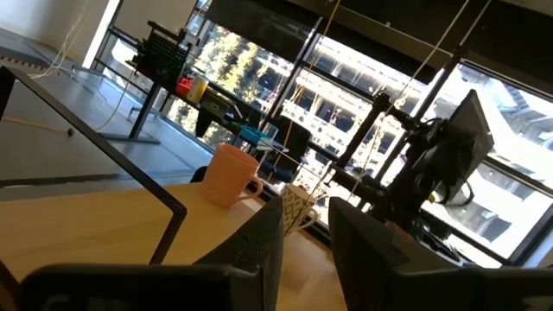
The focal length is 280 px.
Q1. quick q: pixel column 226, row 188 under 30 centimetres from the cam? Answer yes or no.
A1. No.

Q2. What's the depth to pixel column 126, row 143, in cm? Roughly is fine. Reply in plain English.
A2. In this image, the depth of pixel column 126, row 143 is roughly 272 centimetres.

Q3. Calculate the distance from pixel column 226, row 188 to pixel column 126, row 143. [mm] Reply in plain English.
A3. Pixel column 226, row 188 and pixel column 126, row 143 sit about 2611 millimetres from each other.

